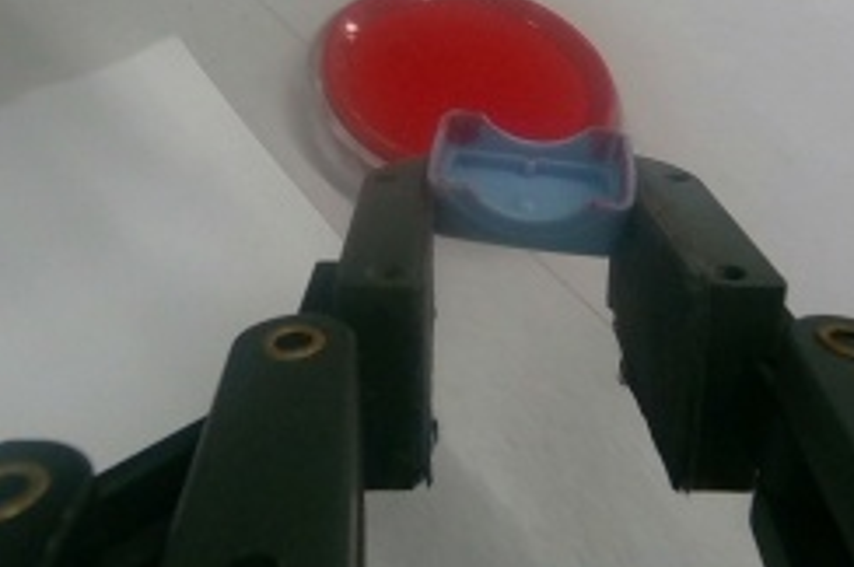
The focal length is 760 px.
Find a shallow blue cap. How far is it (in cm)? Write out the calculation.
Location: (530, 176)
Endpoints: (427, 174), (636, 195)
Apparent size = sqrt((636 - 427)^2 + (195 - 174)^2) = 210 px
Actual size: about 2.3 cm
Distance = focal length * actual size / apparent size = 760 * 2.3 / 210 = 8.3 cm
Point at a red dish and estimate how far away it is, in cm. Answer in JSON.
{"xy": [460, 75], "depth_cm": 19.3}
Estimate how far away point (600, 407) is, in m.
0.154
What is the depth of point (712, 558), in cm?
13.9
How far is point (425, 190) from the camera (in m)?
0.082
